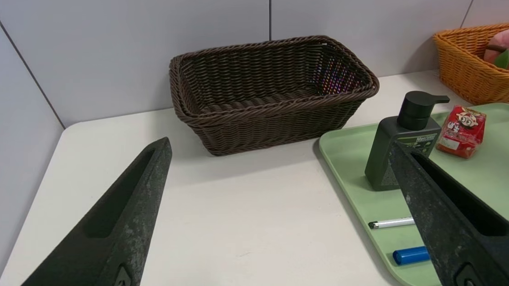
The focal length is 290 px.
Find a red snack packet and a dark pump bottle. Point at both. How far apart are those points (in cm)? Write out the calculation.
Red snack packet: pixel (460, 139), depth ≈ 42.8 cm
Dark pump bottle: pixel (412, 127), depth ≈ 33.2 cm
Difference in the image plane ≈ 12.4 cm
Depth difference = 42.8 − 33.2 = 9.6 cm
Distance = √(difference in the image plane² + depth difference²) = √(12.4² + 9.6²) = 15.7 cm
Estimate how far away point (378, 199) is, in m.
0.388
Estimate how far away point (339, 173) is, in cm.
42.4
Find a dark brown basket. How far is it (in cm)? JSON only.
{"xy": [268, 93], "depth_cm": 57.1}
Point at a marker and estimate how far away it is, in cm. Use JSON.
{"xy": [403, 220], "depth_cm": 35.5}
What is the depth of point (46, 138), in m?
0.489
